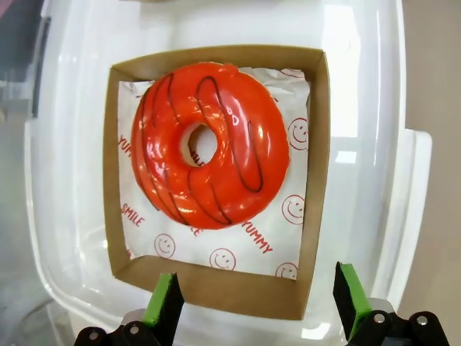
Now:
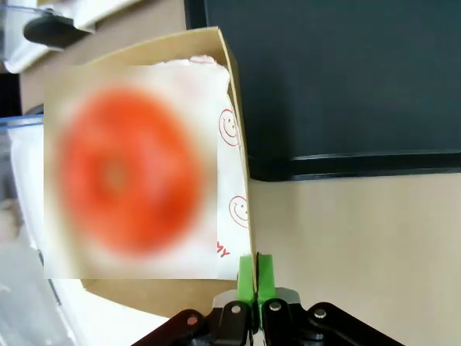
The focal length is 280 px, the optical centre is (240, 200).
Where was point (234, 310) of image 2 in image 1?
on the gripper
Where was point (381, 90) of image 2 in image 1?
out of view
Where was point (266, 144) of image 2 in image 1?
out of view
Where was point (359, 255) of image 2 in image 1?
out of view
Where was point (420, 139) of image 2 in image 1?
out of view
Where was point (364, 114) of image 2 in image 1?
out of view
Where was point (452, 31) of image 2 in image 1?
out of view
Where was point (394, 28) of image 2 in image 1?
out of view
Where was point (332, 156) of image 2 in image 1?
out of view
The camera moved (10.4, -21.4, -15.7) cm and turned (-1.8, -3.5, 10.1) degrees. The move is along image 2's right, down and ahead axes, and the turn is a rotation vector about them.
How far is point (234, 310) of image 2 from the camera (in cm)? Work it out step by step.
In image 1: it moves with the camera, so can't triangulate
Estimated depth ≈ 10.7 cm
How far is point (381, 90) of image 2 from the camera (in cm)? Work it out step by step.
In image 1: out of view, so can't triangulate
Estimated depth ≈ 18.6 cm
